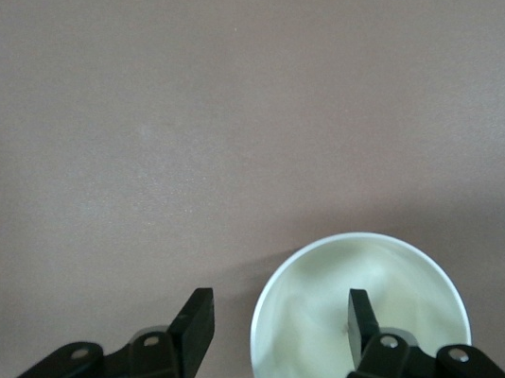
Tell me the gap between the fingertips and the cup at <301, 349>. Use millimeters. 36 mm
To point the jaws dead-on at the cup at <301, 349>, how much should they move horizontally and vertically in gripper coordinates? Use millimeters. right 9 mm and down 27 mm
